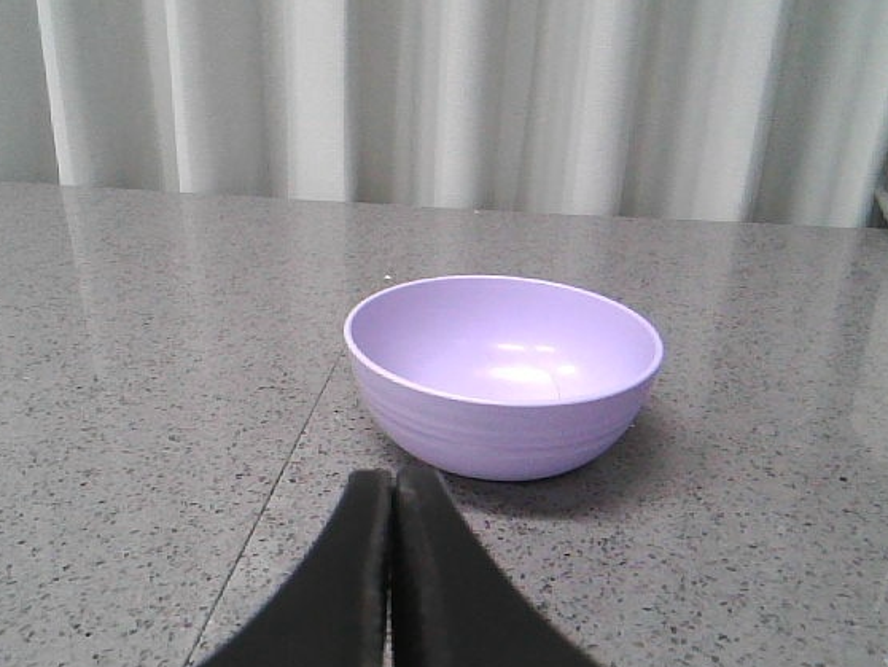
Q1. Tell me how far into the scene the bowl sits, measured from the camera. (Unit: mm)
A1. 387 mm

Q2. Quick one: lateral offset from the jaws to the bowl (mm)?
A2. right: 55 mm

